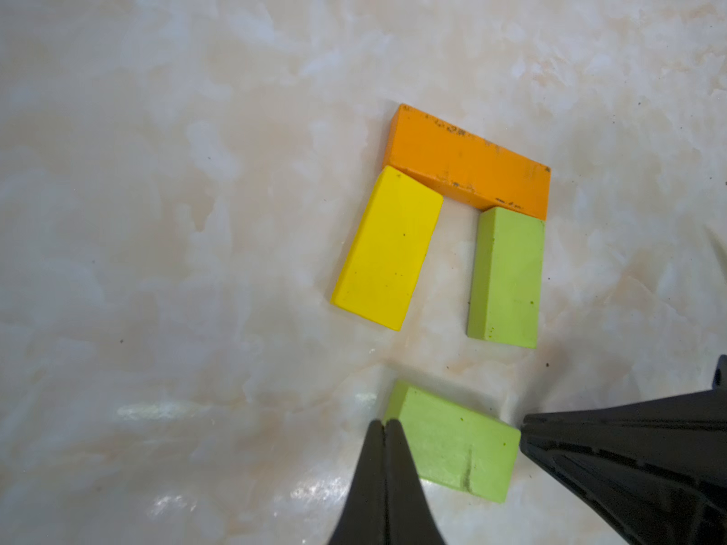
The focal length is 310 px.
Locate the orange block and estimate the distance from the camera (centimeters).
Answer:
(469, 160), 13.9 centimeters

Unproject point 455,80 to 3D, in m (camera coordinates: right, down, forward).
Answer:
(0.050, -0.096, 0.158)

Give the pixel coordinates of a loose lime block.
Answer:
(454, 443)

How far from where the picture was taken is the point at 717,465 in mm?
94

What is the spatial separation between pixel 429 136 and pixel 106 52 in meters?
0.129

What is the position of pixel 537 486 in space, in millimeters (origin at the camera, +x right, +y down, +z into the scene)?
(89, 101, 150)

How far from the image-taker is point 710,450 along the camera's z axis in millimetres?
98

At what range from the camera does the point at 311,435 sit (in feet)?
0.418

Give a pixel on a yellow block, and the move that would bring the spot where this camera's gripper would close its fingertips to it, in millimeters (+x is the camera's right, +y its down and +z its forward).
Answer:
[388, 250], offset (3, -57, 30)

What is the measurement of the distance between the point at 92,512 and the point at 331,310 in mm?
100

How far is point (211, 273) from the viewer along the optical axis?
124mm

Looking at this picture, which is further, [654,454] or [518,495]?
[518,495]

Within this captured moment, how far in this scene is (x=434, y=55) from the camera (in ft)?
0.512

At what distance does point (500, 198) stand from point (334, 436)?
12.5 cm

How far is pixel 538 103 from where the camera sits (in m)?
0.170

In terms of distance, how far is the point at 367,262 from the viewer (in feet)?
0.404

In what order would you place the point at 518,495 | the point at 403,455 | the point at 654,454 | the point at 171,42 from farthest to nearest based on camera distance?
1. the point at 518,495
2. the point at 171,42
3. the point at 654,454
4. the point at 403,455

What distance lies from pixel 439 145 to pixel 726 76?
0.284m

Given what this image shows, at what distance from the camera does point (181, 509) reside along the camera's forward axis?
0.380 feet
